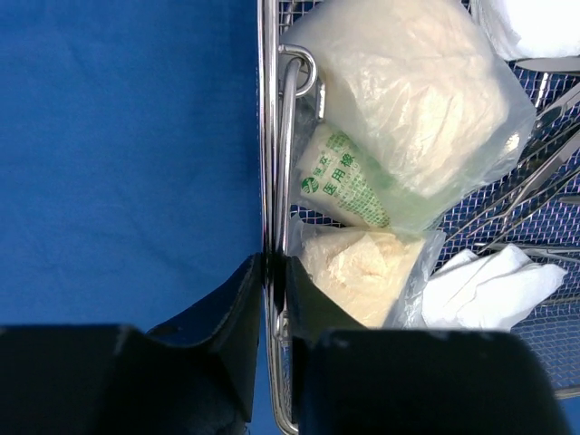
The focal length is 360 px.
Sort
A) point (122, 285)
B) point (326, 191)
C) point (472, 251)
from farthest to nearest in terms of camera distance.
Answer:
point (472, 251) > point (122, 285) > point (326, 191)

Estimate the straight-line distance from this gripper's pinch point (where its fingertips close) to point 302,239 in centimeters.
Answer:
4.7

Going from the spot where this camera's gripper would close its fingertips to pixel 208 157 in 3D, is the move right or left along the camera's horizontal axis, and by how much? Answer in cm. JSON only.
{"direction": "left", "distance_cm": 3.7}

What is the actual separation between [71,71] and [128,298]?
0.127 meters

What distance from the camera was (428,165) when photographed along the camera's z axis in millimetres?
161

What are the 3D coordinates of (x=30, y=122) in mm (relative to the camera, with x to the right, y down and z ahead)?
(-123, -47, 169)

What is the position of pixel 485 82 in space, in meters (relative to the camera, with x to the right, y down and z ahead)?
(0.088, -0.062, 0.157)

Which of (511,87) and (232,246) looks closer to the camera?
(511,87)

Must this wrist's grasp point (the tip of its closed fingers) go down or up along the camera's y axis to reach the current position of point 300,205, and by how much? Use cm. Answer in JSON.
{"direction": "up", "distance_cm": 2.6}

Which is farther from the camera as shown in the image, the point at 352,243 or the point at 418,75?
the point at 352,243

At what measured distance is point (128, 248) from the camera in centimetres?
20.2

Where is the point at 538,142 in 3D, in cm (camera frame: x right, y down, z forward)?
(15.1, -4.8, 21.3)

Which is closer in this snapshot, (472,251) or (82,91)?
(82,91)

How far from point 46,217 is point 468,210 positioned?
0.246 metres

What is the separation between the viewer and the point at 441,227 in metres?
0.225

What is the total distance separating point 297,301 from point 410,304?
0.155 meters

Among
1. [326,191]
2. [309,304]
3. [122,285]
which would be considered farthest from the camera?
[122,285]

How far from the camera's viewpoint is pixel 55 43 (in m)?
0.158

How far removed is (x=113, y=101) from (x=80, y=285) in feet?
0.353

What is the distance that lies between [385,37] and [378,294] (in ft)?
0.418

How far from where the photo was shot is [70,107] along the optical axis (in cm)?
16.9

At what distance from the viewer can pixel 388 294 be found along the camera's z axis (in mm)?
199

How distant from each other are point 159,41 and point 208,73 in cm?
2.6

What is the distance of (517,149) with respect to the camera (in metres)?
0.173

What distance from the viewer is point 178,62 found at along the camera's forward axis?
169 mm

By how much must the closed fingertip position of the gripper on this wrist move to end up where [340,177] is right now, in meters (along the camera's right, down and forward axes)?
(0.030, -0.039, 0.023)

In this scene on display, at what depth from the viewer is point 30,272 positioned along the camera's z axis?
0.197 meters
